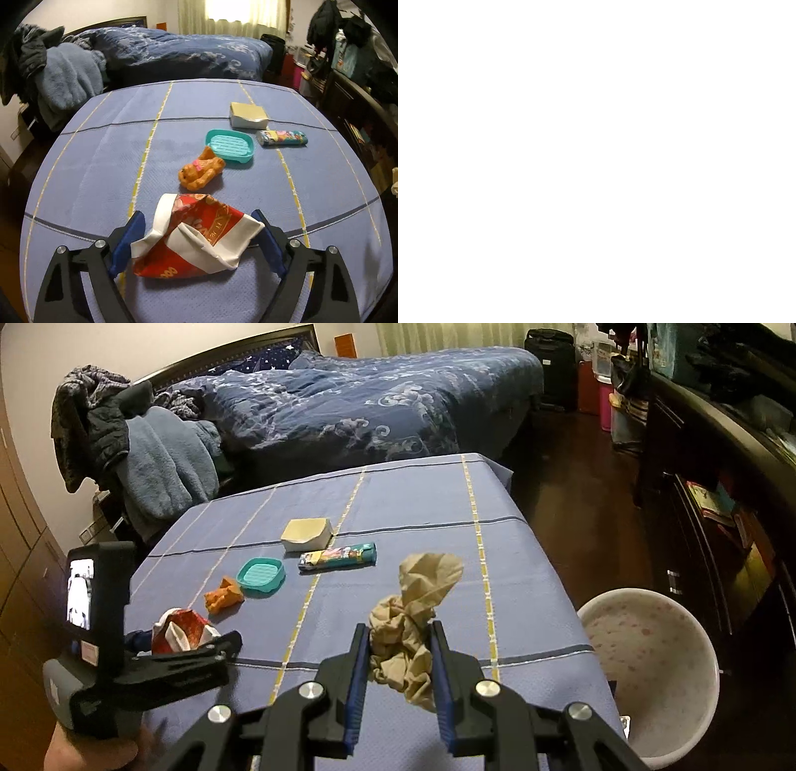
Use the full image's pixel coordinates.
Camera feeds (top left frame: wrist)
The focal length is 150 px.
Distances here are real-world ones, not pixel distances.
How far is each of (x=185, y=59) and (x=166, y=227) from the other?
19.94 inches

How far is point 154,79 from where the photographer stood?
1.570 ft

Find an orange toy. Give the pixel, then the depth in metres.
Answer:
(201, 171), 0.126 metres

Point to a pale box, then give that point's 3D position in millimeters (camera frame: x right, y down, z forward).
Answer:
(248, 115), at (68, -71, 180)

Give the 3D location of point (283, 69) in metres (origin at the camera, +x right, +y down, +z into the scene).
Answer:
(1.480, -1.720, 1.848)

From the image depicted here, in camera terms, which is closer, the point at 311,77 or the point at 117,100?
the point at 117,100

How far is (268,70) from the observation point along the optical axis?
75.74 inches

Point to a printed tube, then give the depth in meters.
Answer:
[282, 139], 0.167 meters

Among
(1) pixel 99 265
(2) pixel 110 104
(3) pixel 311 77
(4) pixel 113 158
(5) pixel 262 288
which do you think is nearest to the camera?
(1) pixel 99 265

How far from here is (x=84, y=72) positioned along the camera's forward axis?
36.6 centimetres

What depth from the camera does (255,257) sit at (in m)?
0.097

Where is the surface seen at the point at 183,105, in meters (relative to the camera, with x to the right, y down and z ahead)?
(-0.020, -0.106, 0.231)

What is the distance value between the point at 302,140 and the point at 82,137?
1.078 feet

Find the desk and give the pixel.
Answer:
(75,174)

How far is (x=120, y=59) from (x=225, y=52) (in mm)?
421

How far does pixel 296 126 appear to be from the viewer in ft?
0.663

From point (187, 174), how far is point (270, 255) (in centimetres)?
8.6

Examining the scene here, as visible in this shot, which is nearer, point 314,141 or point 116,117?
point 314,141

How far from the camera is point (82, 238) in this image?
0.331ft

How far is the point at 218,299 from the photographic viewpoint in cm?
7.8

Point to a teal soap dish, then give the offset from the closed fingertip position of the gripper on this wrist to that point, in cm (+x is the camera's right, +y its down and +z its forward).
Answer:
[230, 145], offset (3.7, -6.2, 2.8)

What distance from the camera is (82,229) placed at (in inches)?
4.18

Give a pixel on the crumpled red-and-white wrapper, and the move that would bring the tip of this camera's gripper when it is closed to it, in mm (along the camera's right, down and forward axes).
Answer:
[196, 238], offset (1, 1, -55)
